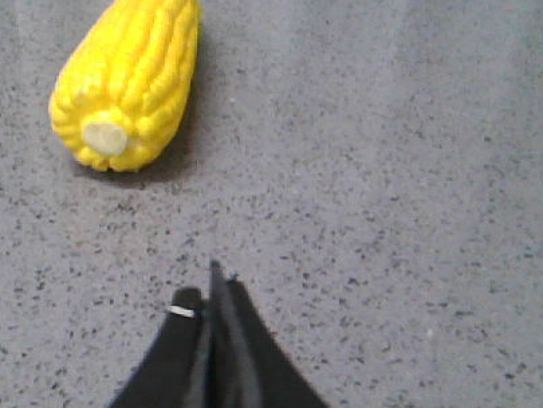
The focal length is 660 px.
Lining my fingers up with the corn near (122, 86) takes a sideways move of 3.3 centimeters left.
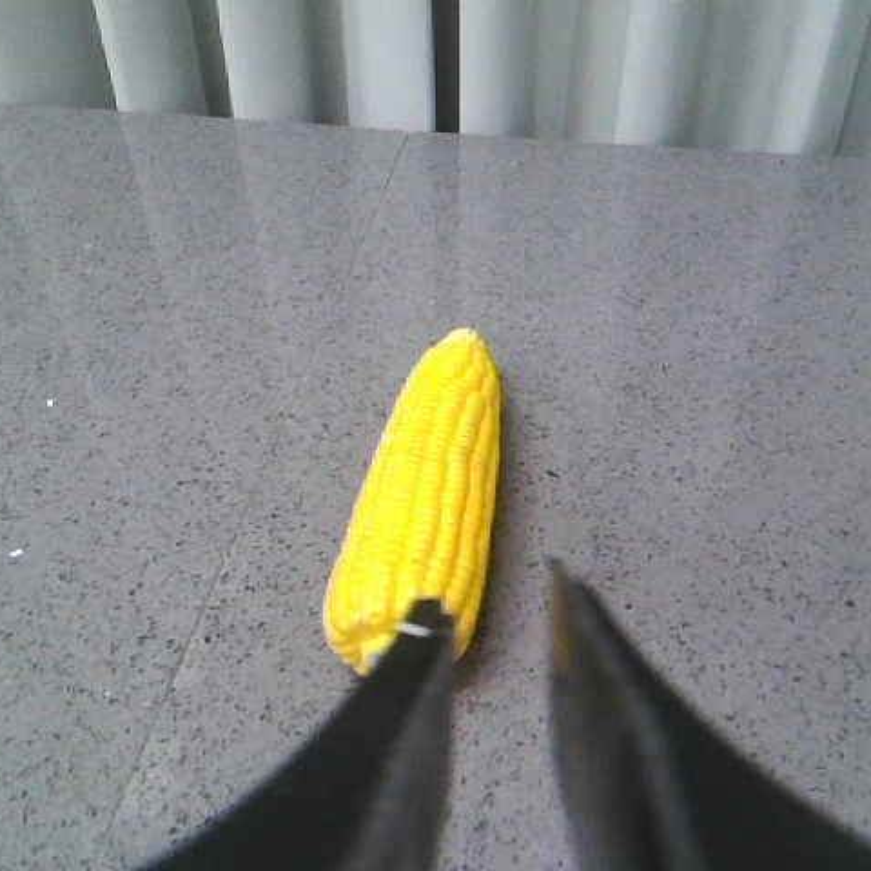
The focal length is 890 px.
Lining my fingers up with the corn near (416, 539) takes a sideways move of 2.8 centimeters left.
